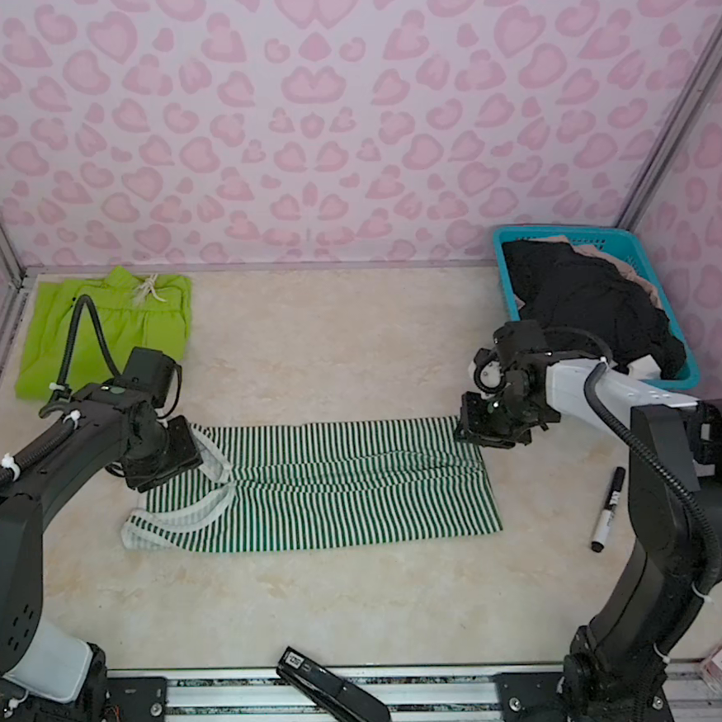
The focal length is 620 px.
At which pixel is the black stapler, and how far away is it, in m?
(359, 711), 0.698 m
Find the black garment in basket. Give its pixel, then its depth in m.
(641, 332), 0.993 m
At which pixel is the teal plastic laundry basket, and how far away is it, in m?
(625, 247), 1.132 m
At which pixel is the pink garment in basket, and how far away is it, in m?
(588, 248), 1.146 m
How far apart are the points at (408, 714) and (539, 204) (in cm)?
87.1
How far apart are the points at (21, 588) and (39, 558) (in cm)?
2.6
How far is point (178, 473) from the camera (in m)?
0.808
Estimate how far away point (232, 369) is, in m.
1.077
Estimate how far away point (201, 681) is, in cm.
77.6
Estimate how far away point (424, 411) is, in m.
1.018
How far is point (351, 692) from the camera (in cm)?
72.3
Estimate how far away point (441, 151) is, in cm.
107.4
